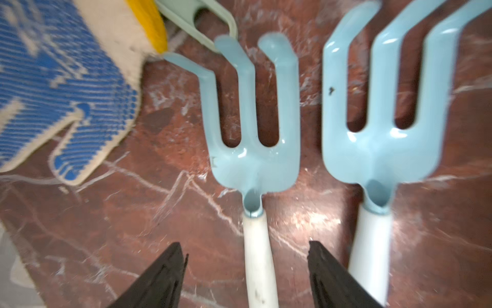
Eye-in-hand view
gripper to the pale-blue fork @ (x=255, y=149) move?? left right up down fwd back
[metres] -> right by 0.007, up by 0.039 and forward by 0.040
